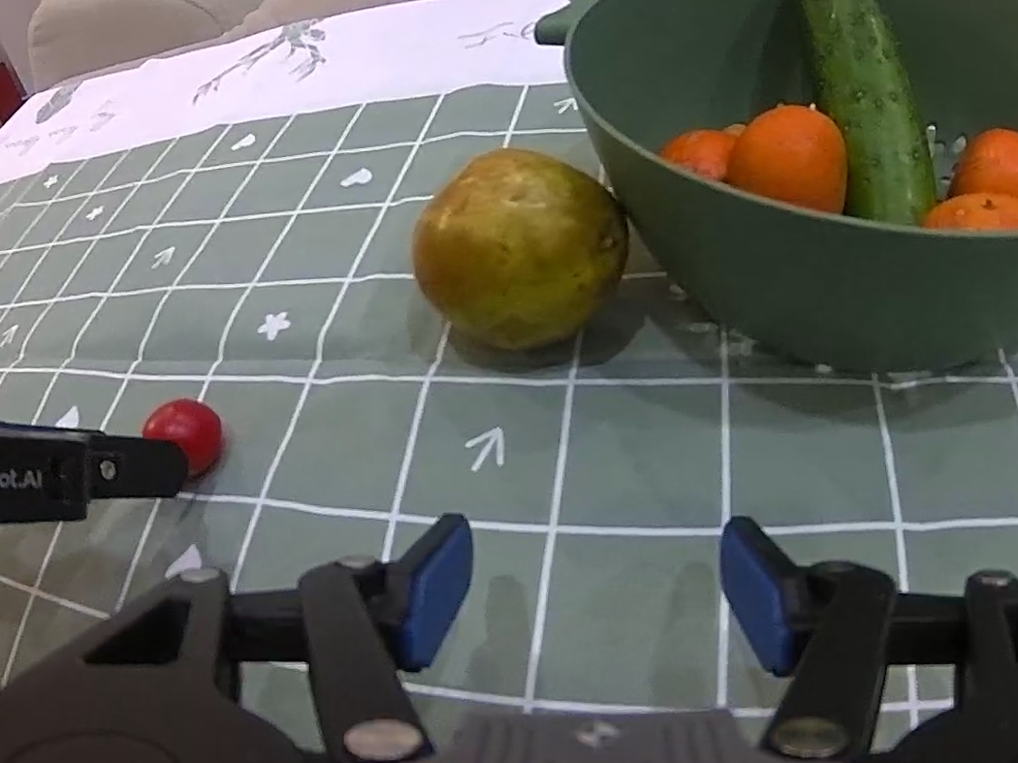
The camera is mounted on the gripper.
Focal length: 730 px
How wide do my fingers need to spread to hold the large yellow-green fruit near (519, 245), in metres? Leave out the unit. 0.060
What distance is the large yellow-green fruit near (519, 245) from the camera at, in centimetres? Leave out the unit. 20.1
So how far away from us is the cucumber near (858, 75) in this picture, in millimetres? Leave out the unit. 229
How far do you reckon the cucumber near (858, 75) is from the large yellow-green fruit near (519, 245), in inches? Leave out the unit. 5.3
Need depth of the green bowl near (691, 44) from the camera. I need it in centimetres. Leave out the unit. 27.8
